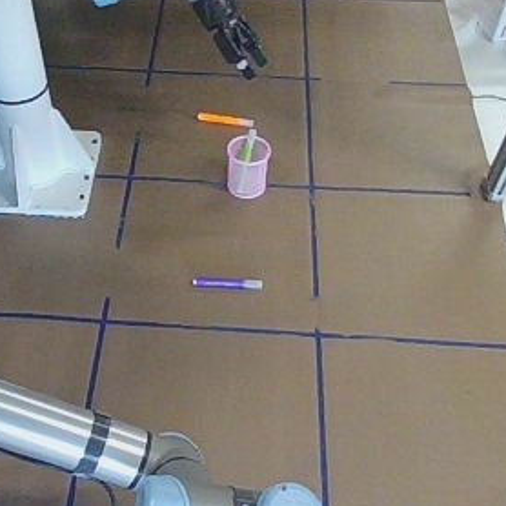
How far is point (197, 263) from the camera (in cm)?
134.8
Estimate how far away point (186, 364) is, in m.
1.202
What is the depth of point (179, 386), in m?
1.177
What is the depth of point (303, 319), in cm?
126.2
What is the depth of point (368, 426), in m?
1.129
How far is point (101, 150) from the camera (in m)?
1.526
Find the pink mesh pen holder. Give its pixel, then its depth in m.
(246, 168), 1.411 m
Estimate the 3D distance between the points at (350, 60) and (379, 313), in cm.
84.0
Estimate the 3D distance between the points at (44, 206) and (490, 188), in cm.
94.4
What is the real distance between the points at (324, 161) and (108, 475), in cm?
100.1
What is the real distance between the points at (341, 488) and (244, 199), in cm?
67.3
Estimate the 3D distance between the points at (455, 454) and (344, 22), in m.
1.314
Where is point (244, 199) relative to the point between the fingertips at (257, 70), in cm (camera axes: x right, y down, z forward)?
-1.4, 22.3, 13.3
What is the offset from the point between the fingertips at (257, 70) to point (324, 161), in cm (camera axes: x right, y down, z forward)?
17.2, 12.1, 20.7
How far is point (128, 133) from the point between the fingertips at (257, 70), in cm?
38.3
